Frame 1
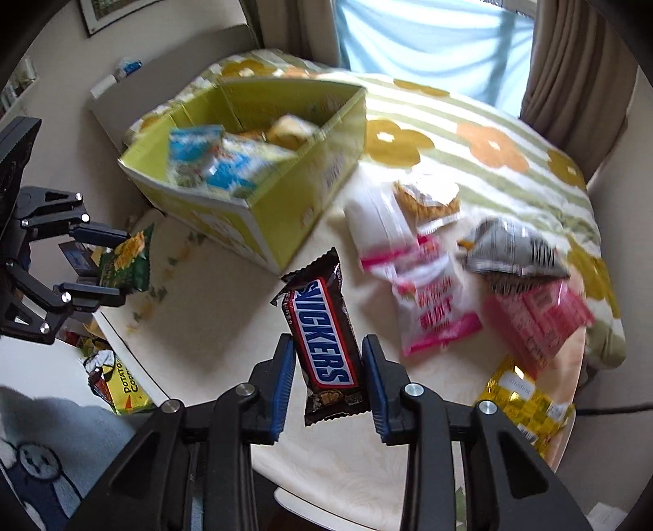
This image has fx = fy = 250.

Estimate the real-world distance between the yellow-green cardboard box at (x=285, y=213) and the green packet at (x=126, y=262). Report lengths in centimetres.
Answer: 14.5 centimeters
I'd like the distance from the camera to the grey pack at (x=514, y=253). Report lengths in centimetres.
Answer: 17.8 centimeters
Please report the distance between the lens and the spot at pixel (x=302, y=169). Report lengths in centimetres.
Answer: 20.7 centimeters
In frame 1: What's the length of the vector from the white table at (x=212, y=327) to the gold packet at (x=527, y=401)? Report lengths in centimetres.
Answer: 33.8 centimeters
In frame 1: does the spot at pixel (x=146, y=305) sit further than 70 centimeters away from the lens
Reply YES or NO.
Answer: NO
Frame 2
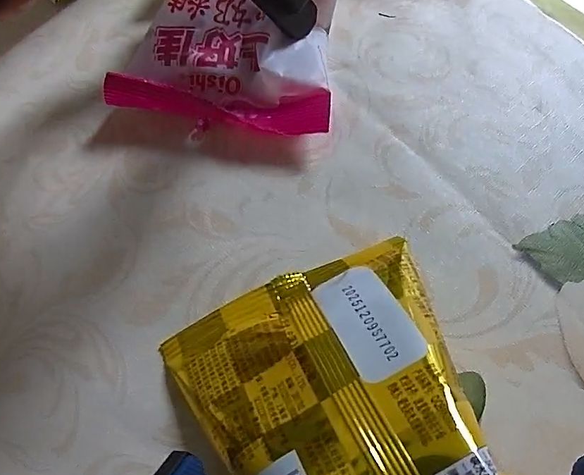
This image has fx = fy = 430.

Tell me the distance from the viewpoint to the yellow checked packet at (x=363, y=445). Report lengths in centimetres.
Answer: 8.7 centimeters
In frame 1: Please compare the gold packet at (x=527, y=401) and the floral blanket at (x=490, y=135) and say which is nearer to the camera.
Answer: the gold packet
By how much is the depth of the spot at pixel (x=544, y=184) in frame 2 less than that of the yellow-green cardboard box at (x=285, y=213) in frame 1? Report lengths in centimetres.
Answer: 6.9 centimeters
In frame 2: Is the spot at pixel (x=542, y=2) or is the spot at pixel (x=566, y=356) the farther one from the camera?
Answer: the spot at pixel (x=542, y=2)
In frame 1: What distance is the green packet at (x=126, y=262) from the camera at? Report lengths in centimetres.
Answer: 14.2 centimeters
